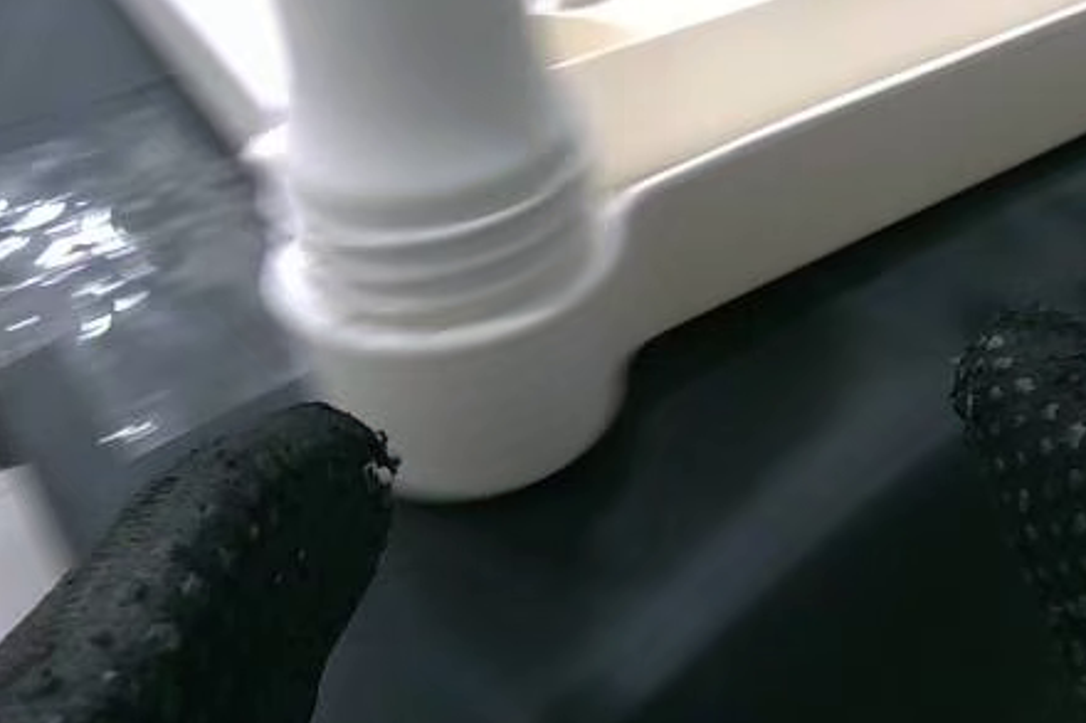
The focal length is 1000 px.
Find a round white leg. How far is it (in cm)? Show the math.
Position in the image: (443, 270)
Opposite edges: (275, 136), (562, 108)
Apparent span = sqrt((562 - 275)^2 + (136 - 108)^2) = 288 px
True span ≈ 3.7 cm
Depth = focal length * true span / apparent span = 1000 * 3.7 / 288 = 12.8 cm
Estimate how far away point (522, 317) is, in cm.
13.4
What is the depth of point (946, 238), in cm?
20.5
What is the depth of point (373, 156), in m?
0.12
